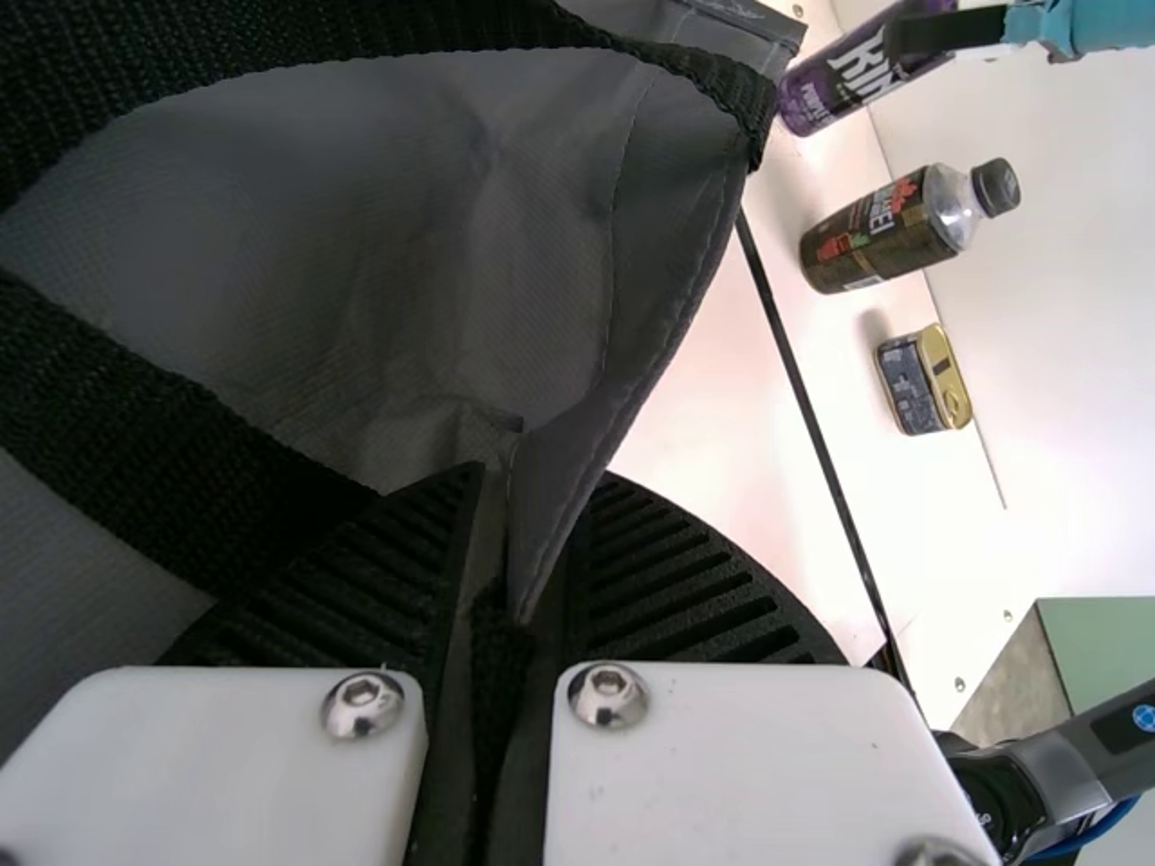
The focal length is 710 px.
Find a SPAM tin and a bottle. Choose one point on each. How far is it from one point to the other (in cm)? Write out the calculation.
SPAM tin: at (923, 383), depth ~ 64.5 cm
Bottle: at (887, 231), depth ~ 55.6 cm
Difference in the image plane ~ 13.6 cm
Depth difference = 64.5 - 55.6 = 8.9 cm
Straight-line distance = sqrt(difference in the image plane**2 + depth difference**2) = sqrt(13.6**2 + 8.9**2) = 16.3 cm
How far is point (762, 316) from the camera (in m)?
0.559
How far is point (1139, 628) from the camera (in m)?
2.067
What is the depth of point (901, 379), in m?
0.655
